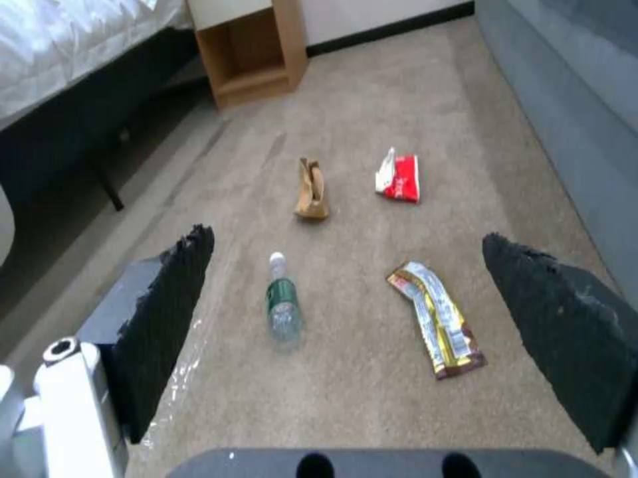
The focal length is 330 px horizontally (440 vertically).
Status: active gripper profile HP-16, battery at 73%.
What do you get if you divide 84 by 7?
84 divided by 7 is 12.

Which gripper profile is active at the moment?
The active gripper profile is HP-16.

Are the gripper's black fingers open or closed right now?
Open

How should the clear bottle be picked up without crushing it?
Gently, around its middle

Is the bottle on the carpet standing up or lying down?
The bottle is lying on its side.

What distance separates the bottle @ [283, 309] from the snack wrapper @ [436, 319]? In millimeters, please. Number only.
252

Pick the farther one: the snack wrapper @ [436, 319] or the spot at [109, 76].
spot at [109, 76]

